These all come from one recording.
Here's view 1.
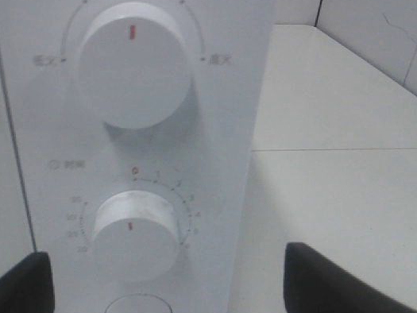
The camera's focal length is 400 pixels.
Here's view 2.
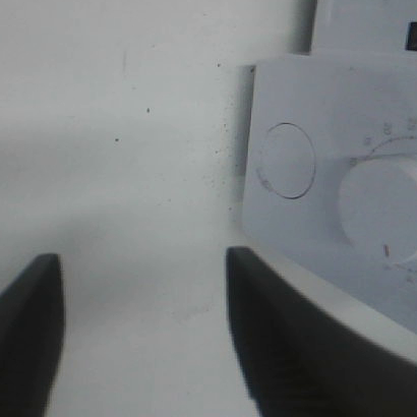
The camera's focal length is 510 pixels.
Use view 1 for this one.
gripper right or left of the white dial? Right
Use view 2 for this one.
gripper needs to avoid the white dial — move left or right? Left
